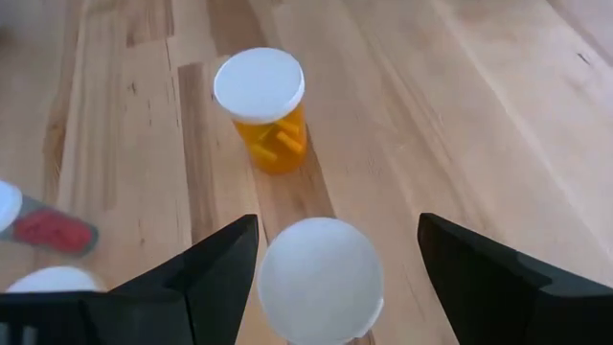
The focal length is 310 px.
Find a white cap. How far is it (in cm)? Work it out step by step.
Location: (259, 85)
Edge pixels: (214, 85), (304, 85)
Apparent size = 304 − 214 = 90 px
Physical size ≈ 4.5 cm
Distance from the camera = focal length × physical size / apparent size = 310 × 4.5 / 90 = 15.5 cm
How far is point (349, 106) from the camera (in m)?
0.224
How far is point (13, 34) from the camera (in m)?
0.286
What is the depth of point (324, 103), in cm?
22.7
